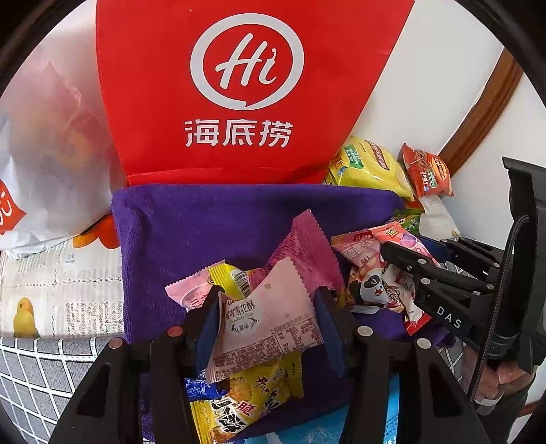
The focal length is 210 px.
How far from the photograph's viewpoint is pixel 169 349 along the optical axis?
6.2 cm

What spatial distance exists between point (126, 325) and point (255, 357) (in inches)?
3.69

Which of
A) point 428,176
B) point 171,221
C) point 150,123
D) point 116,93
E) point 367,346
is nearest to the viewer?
point 367,346

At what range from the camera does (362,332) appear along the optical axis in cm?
7.1

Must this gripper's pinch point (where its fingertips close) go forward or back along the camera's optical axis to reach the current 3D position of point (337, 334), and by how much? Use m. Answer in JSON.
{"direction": "back", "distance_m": 0.058}

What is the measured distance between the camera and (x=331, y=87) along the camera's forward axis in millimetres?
136

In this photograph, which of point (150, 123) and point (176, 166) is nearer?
point (150, 123)

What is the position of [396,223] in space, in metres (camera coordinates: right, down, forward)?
(0.127, -0.014, 0.183)

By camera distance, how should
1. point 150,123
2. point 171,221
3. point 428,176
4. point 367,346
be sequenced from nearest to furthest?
1. point 367,346
2. point 150,123
3. point 171,221
4. point 428,176

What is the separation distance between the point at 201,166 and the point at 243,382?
0.590 feet

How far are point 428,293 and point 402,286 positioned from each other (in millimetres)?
69

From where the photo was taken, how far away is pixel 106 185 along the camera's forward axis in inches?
6.62

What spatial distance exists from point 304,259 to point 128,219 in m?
0.151

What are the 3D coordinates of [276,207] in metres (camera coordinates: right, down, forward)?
(0.007, -0.031, 0.214)

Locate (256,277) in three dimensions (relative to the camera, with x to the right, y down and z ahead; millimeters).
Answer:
(-9, 26, 137)

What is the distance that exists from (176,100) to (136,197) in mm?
94

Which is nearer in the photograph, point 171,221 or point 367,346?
point 367,346

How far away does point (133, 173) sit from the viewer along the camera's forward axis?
166 millimetres

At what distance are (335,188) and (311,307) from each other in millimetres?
168

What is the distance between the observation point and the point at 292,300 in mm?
106

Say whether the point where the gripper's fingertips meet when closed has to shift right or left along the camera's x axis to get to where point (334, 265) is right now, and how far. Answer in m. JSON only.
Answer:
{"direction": "right", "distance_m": 0.048}

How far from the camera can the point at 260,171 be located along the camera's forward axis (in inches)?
8.09

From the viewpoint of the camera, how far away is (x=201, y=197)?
0.188 metres

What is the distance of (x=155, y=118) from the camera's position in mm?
129

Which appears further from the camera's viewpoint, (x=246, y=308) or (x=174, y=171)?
(x=174, y=171)

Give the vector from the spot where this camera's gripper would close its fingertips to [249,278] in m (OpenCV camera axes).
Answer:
(-0.013, -0.007, 0.007)

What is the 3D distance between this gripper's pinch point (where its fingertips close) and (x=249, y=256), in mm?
67
